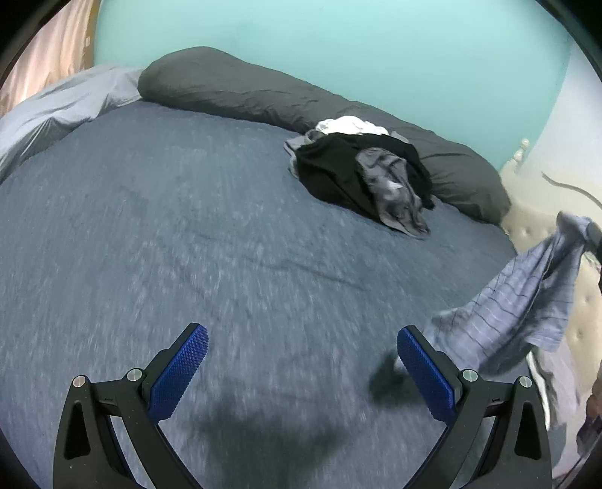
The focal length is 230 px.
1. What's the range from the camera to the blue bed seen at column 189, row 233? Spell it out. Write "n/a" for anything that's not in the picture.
thirty-five centimetres
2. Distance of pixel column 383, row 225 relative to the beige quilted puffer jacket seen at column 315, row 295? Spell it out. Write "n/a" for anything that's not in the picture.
n/a
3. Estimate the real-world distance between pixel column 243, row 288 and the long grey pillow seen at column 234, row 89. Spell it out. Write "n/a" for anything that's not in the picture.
seventy-three centimetres
